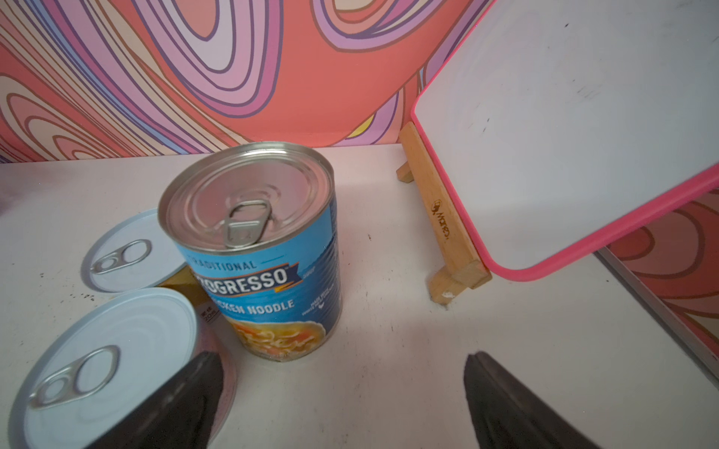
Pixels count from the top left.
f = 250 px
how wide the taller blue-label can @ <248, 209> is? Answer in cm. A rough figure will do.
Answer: Approximately 8 centimetres.
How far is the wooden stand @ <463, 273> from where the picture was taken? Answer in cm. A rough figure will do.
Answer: Approximately 16 centimetres.
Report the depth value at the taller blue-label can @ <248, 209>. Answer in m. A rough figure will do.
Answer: Approximately 0.12 metres.
